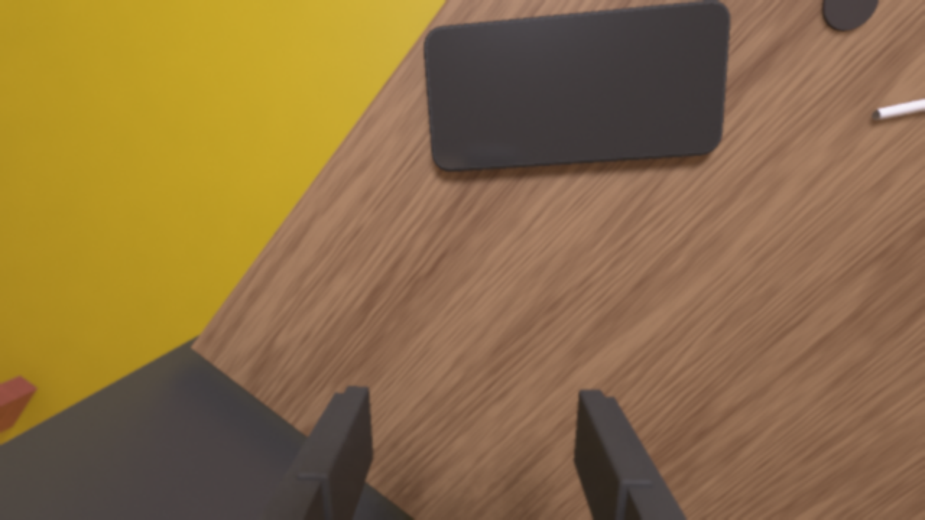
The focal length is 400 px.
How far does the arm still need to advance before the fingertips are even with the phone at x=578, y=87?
approximately 9.6 cm
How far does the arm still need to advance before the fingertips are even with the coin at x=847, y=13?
approximately 9.7 cm
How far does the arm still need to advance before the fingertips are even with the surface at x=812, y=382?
approximately 9.4 cm
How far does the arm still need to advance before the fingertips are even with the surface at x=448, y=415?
approximately 10.2 cm
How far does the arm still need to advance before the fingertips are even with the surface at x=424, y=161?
approximately 10.6 cm
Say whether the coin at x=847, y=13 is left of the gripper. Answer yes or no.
no
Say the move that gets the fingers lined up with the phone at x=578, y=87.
right 4.9 cm; up 11.5 cm
